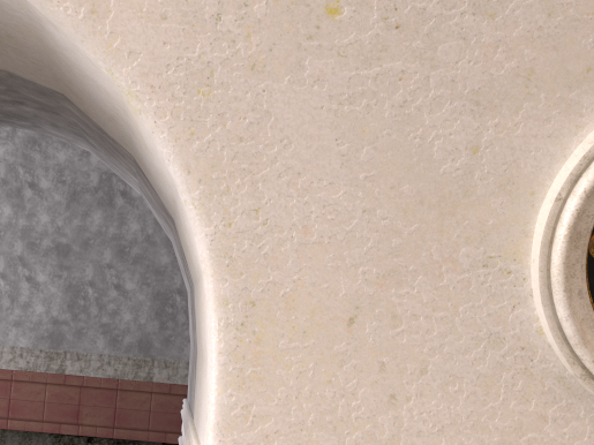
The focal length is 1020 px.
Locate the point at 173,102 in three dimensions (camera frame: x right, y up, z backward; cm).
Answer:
(-40, 39, -333)

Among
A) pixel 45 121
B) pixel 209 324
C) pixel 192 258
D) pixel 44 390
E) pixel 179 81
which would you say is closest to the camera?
pixel 179 81

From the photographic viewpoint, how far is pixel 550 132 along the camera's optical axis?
137 inches

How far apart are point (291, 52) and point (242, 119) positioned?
27cm

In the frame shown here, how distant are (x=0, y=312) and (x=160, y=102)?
861cm

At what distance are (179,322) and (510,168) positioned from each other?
841 centimetres

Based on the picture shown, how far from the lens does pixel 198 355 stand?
15.0 feet

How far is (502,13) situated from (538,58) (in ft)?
0.64

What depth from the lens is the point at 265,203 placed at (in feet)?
11.3

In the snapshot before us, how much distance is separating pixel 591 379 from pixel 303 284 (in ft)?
3.38

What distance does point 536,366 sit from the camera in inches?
143

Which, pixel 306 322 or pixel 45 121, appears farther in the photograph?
pixel 45 121

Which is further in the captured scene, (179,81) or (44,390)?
(44,390)

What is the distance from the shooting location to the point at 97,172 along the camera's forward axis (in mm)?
10825

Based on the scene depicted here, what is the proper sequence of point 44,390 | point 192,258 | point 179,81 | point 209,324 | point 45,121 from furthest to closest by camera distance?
point 44,390, point 45,121, point 192,258, point 209,324, point 179,81

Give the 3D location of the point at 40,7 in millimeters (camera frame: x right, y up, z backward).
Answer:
(-816, 687, -3217)

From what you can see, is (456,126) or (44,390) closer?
(456,126)

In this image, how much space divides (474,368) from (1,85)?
295 centimetres

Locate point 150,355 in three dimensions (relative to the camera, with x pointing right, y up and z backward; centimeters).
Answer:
(-167, -152, -1152)

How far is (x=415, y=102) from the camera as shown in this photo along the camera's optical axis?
3.40 metres

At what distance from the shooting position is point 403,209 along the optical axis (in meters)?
3.50

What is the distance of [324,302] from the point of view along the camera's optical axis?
353cm

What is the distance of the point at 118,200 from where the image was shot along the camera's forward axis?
435 inches
